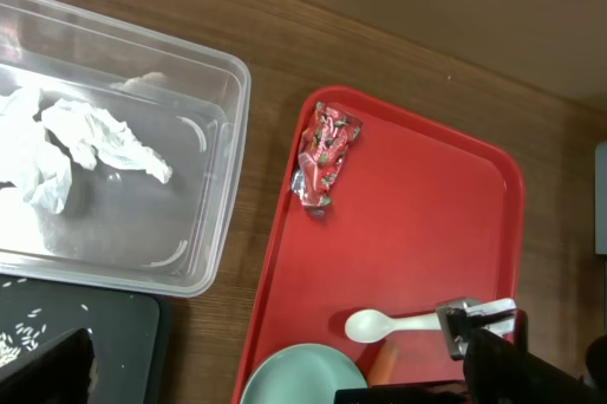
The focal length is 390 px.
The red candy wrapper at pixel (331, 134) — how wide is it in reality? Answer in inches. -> 1.9 inches
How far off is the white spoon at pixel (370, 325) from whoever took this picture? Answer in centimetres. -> 38.6 centimetres
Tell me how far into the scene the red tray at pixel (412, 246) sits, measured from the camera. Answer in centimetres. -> 43.0 centimetres
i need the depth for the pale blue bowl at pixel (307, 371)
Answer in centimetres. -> 35.2 centimetres
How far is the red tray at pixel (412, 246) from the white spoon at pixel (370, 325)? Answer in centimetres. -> 10.5 centimetres
